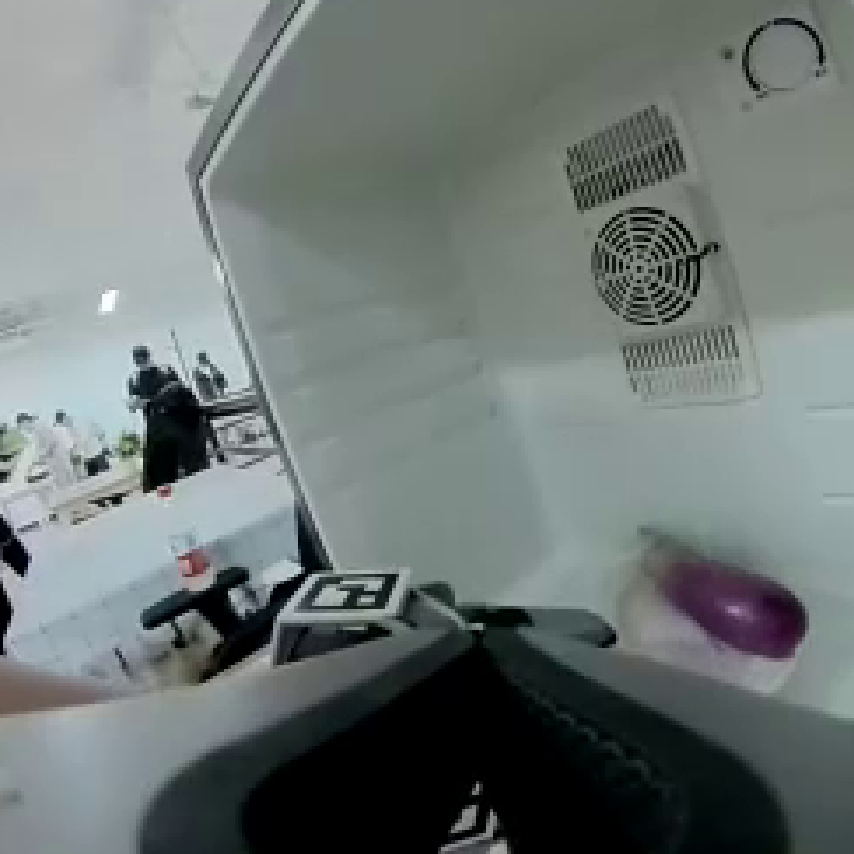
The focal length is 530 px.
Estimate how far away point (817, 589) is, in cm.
33.0
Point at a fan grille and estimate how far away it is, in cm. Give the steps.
Location: (645, 250)
Endpoints: (600, 236), (693, 298)
Size in the image = √((693 − 600)² + (298 − 236)²) = 112 px
True size ≈ 8.0 cm
Distance = focal length × true size / size in the image = 530 × 8.0 / 112 = 37.9 cm
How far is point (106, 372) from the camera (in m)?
4.07
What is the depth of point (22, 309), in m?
3.59
